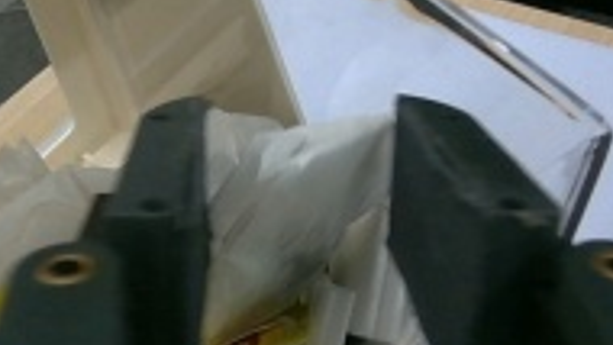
Would you say point x=453, y=166 or point x=604, y=91 is farther from the camera? Tell me briefly. Point x=604, y=91 is farther.
closer one? point x=466, y=153 / point x=156, y=69
Tell me briefly. It looks like point x=466, y=153 is nearer.
camera to point x=259, y=88 distance pls
Give it in mm. Tell me briefly. About 175 millimetres from the camera.
Distance of point x=459, y=30 from camera < 300 millimetres? (yes/no) yes
Is point x=433, y=114 less than 200 millimetres away from where the picture was taken? (yes/no) yes
